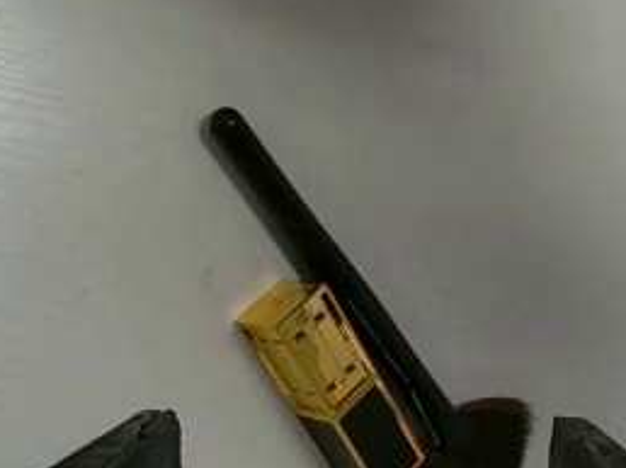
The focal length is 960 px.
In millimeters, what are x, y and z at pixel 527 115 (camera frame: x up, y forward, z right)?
(46, 376, 85)

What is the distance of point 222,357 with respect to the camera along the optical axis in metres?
0.293

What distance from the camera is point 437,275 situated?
34.7cm

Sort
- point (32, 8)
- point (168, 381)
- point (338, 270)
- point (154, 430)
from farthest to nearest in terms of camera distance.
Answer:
1. point (338, 270)
2. point (168, 381)
3. point (32, 8)
4. point (154, 430)

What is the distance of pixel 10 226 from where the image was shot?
256mm

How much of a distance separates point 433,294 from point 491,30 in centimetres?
10.3

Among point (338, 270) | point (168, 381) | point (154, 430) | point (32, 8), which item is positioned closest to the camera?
point (154, 430)

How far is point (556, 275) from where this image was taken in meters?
0.387

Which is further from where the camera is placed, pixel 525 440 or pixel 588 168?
pixel 588 168

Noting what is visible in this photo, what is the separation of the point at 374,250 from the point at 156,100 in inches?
3.64

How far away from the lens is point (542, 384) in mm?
382

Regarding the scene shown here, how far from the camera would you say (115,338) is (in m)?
0.272

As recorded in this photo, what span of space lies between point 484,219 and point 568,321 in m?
0.067

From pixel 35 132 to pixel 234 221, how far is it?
0.065 meters

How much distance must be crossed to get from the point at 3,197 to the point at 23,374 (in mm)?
47

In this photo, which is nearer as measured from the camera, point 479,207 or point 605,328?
point 479,207

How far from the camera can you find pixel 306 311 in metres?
0.288

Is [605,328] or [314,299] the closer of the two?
[314,299]

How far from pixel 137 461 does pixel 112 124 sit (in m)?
0.163

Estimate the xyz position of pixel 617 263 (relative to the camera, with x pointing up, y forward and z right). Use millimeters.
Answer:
(-13, 412, 134)

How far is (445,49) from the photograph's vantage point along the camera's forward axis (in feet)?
1.145

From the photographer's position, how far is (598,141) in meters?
0.404

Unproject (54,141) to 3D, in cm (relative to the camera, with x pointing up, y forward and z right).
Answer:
(2.4, 26.4, -6.8)
